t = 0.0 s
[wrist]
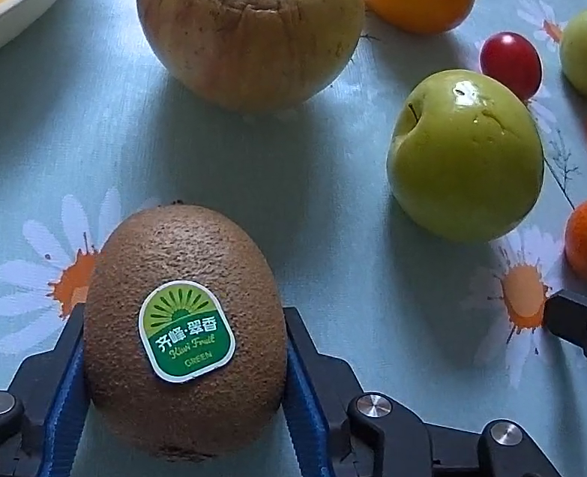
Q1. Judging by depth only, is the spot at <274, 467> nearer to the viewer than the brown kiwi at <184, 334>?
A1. no

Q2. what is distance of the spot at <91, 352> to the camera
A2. 0.091 m

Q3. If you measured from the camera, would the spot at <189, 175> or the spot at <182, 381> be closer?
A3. the spot at <182, 381>

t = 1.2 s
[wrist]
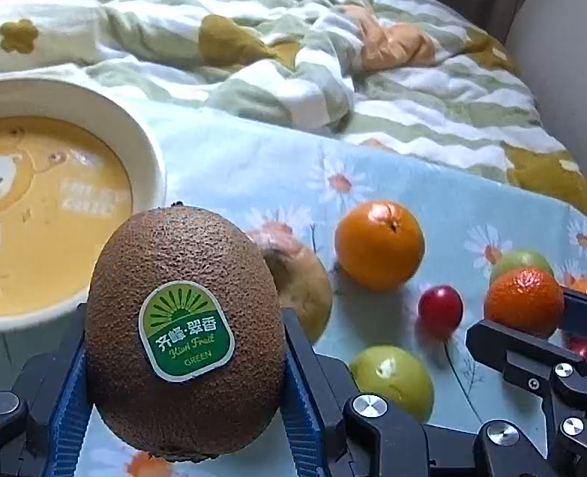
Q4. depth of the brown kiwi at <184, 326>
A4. 0.089 m

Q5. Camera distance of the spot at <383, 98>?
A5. 0.802 m

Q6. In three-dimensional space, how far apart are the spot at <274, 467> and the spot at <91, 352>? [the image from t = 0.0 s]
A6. 0.061 m

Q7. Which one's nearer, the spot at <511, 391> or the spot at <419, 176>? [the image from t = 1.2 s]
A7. the spot at <511, 391>

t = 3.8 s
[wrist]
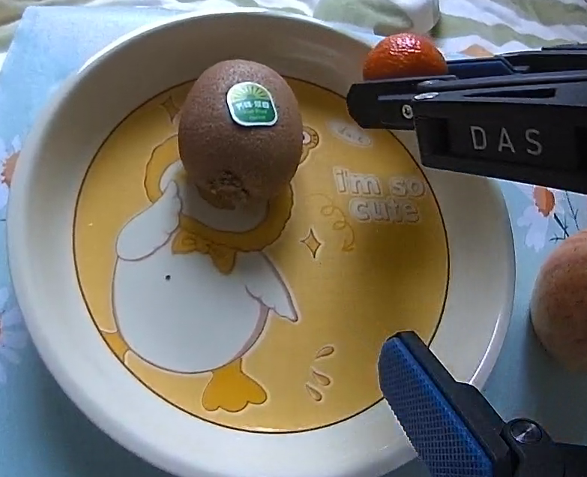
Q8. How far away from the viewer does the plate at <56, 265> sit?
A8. 0.146 m

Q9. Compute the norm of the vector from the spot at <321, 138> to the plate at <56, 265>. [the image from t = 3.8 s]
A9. 0.130 m

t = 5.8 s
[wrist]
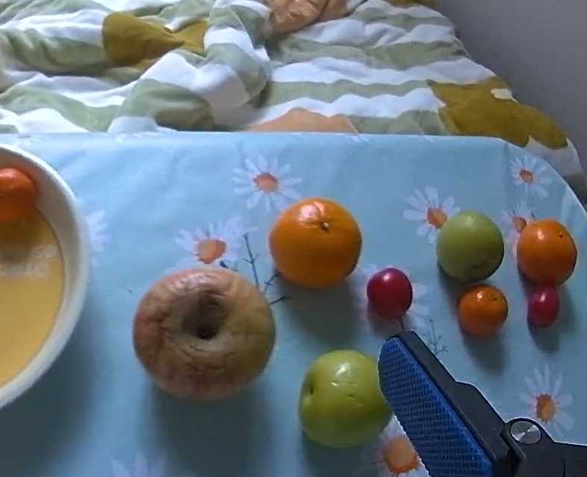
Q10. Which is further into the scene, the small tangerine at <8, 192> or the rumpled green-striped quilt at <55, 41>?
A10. the rumpled green-striped quilt

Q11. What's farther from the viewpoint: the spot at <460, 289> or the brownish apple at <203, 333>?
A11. the spot at <460, 289>

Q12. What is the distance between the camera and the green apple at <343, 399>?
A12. 0.220 m

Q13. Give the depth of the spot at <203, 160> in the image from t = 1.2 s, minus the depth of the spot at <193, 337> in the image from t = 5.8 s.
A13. 0.114 m

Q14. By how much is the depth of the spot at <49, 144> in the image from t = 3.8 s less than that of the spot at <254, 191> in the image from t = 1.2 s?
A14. 0.174 m

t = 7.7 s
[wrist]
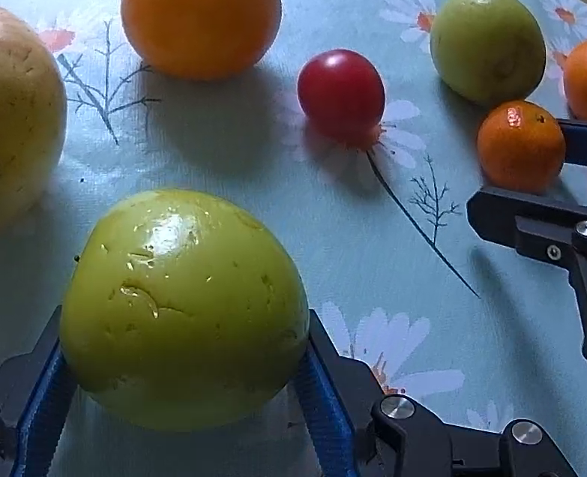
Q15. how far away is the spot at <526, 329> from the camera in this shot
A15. 0.148 m

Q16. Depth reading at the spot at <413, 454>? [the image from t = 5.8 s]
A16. 0.259 m

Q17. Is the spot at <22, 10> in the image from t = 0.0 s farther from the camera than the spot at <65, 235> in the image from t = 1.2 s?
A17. no

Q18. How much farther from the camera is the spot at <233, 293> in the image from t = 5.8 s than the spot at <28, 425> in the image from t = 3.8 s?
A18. 0.084 m

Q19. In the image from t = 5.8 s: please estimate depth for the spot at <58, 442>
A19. 0.208 m

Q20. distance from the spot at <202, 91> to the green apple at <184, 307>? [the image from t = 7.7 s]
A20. 0.111 m

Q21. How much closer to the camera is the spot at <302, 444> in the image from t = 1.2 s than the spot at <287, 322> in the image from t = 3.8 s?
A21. 0.087 m

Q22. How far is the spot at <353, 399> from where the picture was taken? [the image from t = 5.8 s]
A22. 0.220 m

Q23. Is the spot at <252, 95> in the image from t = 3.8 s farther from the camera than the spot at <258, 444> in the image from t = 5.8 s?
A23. no

